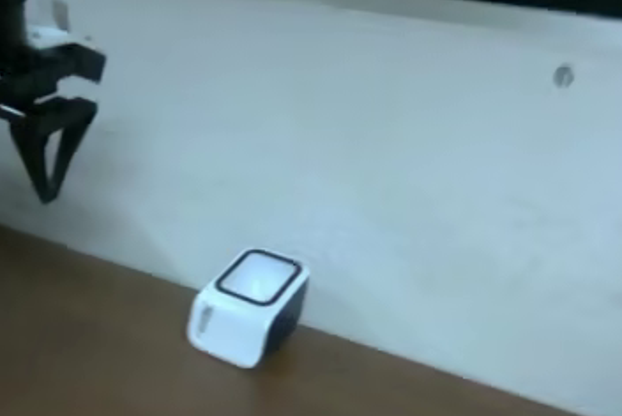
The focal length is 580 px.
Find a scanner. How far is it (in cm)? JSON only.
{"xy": [246, 308], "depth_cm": 58.4}
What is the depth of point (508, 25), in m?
0.551
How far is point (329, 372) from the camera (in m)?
0.613
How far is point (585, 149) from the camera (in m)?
0.553
